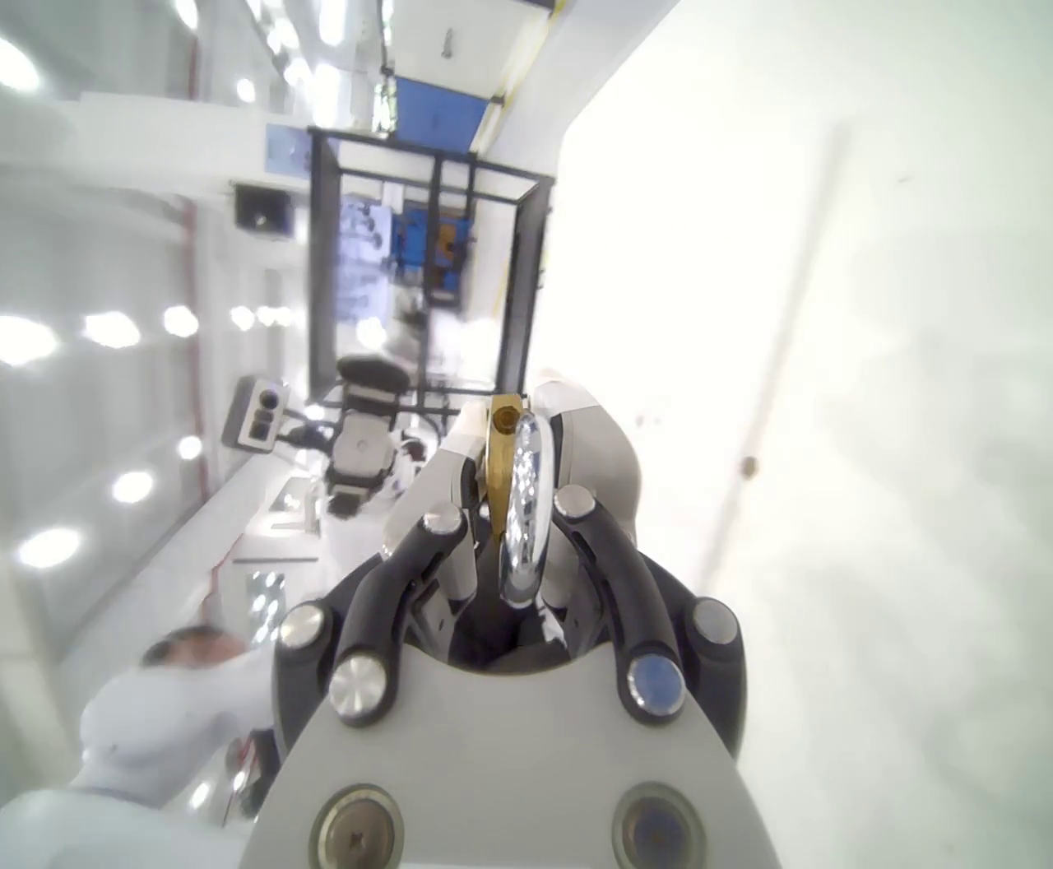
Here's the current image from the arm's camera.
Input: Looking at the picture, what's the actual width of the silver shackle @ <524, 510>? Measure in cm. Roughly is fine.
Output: Somewhere near 1 centimetre.
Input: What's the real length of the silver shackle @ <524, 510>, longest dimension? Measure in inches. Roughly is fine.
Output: It measures roughly 2 inches.
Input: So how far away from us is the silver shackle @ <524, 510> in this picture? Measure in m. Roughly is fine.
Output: Depth: 0.09 metres.
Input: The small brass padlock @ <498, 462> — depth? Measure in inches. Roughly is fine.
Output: I'd estimate 4 inches.
